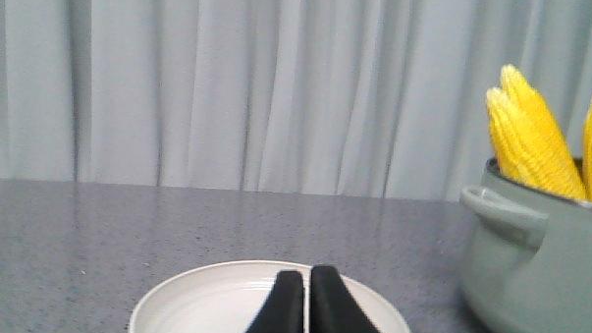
Along the gripper's forward direction, how far do the fingertips have left to the cooker near (551,288) in mm? 184 mm
What distance is the white plate near (196,322) from the robot's fingertips in mm? 273 mm
How far laterally do the gripper fingers have to travel to be aligned with the cooker near (551,288) in mm? right by 175 mm
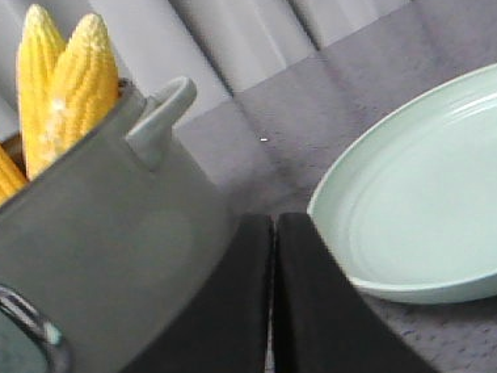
Along the gripper's forward direction, how far do the fingertips have left to the cooker near (80,250) in mm? 170 mm
How far laterally do the gripper fingers have to travel to be aligned with the cooker near (80,250) in mm? left by 93 mm
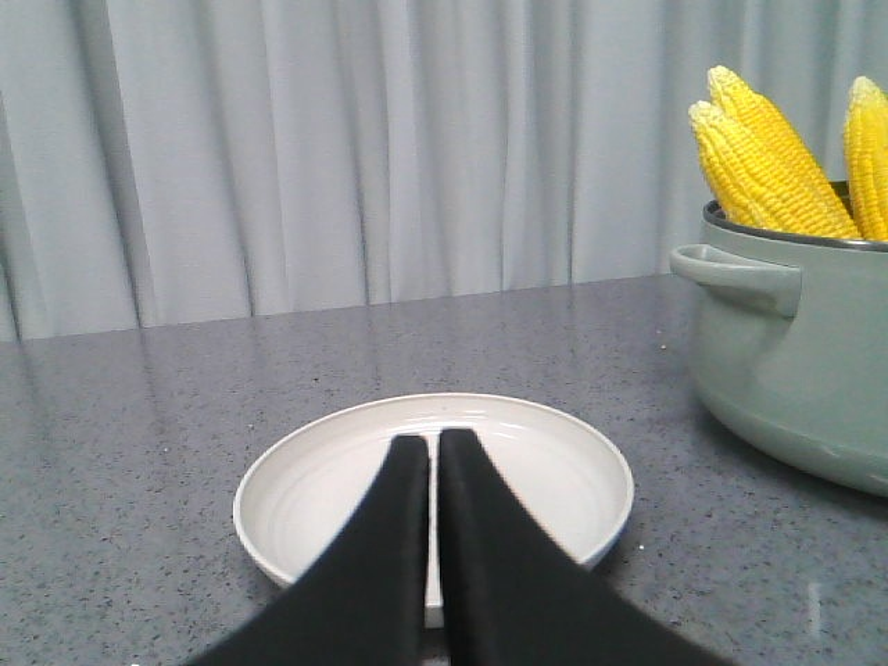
Along the gripper's forward direction, how far do the fingertips have left to the side handle near (743,275) in mm? 211 mm
How far laterally do the gripper fingers have to travel to be aligned with the side handle near (743,275) in mm? right by 155 mm
